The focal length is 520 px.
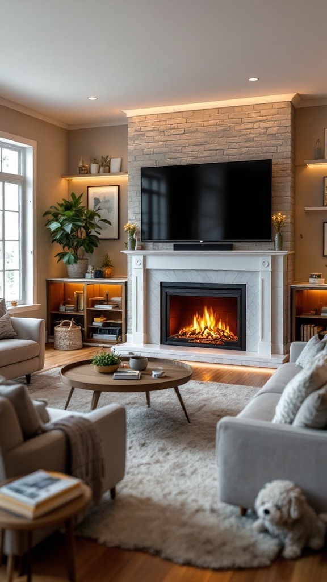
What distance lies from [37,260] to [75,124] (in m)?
2.05

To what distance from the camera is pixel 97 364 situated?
13.0 ft

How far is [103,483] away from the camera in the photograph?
98.0 inches

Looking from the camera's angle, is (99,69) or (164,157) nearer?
(99,69)

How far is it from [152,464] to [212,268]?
3436mm

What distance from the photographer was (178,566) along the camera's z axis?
2.14 m

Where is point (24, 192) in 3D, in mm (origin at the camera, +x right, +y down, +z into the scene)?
(-1804, -1280, 6820)

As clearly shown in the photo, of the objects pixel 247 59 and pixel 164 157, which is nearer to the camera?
pixel 247 59

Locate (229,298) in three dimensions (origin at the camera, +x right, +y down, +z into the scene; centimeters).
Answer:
(81, 9, 640)

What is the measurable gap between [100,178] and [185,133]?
5.09ft

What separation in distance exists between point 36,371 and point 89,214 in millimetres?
2502

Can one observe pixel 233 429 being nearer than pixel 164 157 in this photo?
Yes

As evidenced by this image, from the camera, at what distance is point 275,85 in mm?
5598

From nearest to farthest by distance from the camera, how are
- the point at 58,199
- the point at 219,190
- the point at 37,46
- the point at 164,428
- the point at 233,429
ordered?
the point at 233,429
the point at 164,428
the point at 37,46
the point at 219,190
the point at 58,199

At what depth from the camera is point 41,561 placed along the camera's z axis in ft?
7.14

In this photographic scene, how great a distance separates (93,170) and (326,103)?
3149mm

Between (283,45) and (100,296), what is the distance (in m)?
4.16

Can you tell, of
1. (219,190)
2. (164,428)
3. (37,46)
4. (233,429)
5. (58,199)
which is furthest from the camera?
(58,199)

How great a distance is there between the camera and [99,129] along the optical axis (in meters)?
7.37

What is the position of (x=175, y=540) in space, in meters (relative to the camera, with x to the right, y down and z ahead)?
(0.05, 1.09, 2.30)

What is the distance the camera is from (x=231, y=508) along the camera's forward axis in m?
2.57

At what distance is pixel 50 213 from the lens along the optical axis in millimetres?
7035

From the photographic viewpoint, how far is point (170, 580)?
6.75 feet
